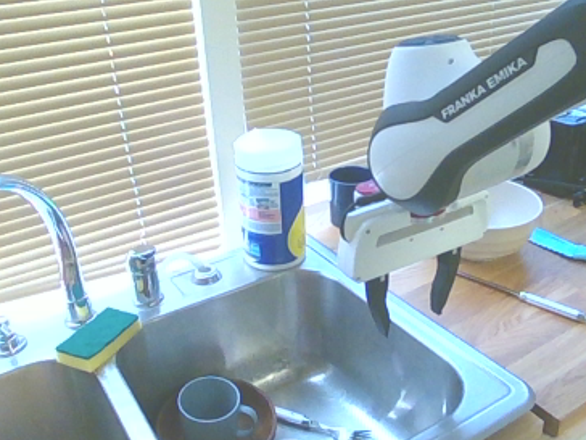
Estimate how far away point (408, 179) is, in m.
0.534
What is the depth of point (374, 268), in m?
0.699
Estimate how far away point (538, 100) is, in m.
0.440
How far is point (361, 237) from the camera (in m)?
0.674
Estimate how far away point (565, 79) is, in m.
0.423
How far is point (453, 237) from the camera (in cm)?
74.6
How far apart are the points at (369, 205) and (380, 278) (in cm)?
9.2
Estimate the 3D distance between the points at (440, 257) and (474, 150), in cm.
31.1
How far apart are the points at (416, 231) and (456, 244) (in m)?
0.071
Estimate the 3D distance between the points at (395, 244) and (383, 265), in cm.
2.7
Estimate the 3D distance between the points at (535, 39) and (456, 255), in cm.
38.8
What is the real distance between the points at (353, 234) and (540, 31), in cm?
31.0
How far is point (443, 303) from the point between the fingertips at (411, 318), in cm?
4.5
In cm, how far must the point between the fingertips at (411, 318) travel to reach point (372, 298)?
7.3
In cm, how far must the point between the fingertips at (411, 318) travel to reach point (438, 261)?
7.9
